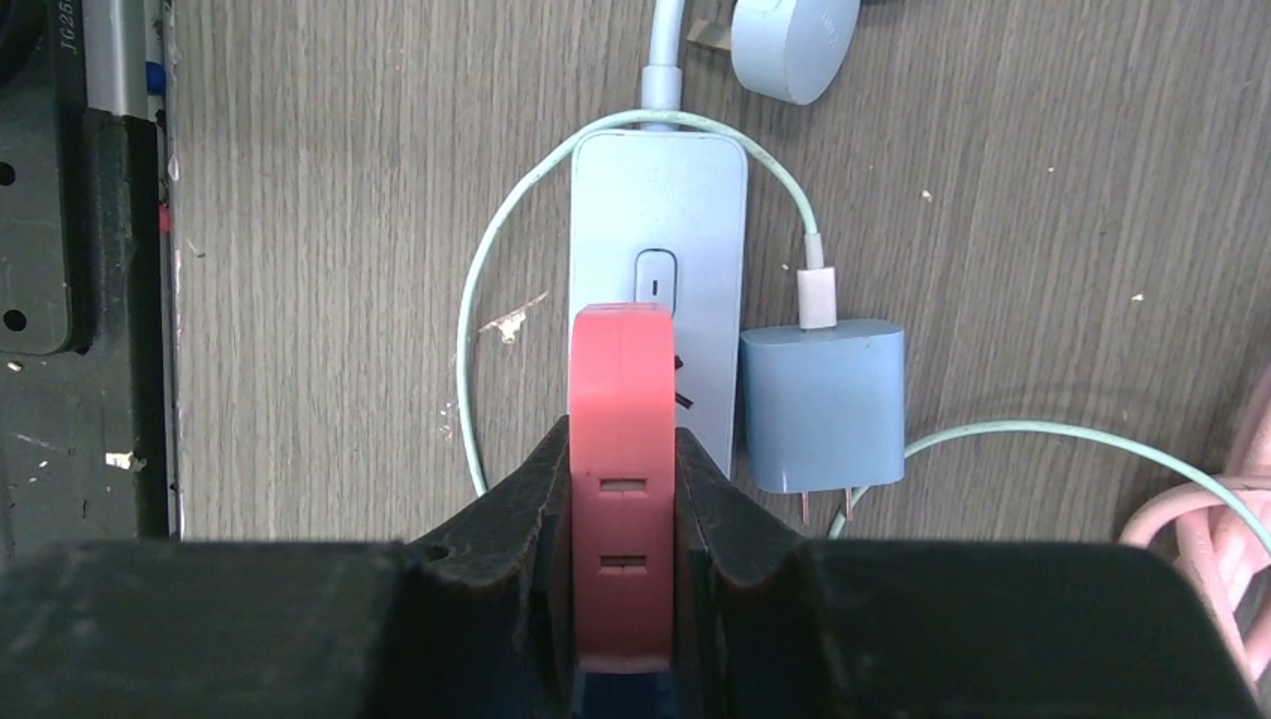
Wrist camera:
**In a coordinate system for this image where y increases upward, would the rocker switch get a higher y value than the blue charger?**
Yes.

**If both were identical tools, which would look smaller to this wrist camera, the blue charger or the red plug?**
The blue charger.

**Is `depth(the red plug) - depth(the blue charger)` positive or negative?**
Negative.

